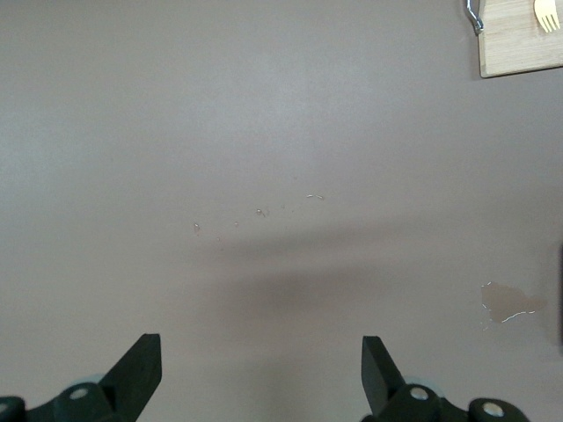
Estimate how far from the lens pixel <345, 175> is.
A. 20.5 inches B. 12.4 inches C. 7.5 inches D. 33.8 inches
A. 20.5 inches
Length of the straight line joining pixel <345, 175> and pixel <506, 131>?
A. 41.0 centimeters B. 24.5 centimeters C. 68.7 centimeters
B. 24.5 centimeters
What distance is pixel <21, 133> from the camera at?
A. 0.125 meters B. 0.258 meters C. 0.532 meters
C. 0.532 meters
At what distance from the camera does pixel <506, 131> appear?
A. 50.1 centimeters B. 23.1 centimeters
A. 50.1 centimeters
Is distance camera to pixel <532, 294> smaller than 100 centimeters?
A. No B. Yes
B. Yes
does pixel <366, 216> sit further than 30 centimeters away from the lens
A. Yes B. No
A. Yes
